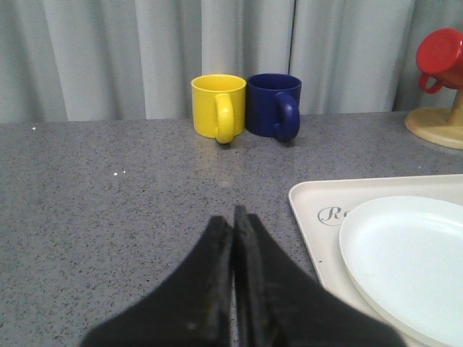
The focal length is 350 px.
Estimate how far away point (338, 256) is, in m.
0.350
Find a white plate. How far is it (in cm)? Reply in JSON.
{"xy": [401, 242], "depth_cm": 36.4}
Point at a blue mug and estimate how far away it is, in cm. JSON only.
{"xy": [272, 93], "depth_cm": 53.8}
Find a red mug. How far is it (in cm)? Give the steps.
Pixel: (439, 53)
Opposite edges: (439, 30), (439, 90)
Size in the image = 90 − 30 = 60 px
True size ≈ 8.9 cm
Depth = focal length × true size ÷ size in the image = 350 × 8.9 ÷ 60 = 51.9 cm
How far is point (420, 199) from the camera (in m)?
0.398
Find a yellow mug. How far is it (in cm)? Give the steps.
Pixel: (219, 94)
Opposite edges: (192, 109), (244, 109)
Size in the image = 244 − 192 = 52 px
True size ≈ 8.4 cm
Depth = focal length × true size ÷ size in the image = 350 × 8.4 ÷ 52 = 56.5 cm
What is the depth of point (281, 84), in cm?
60.6
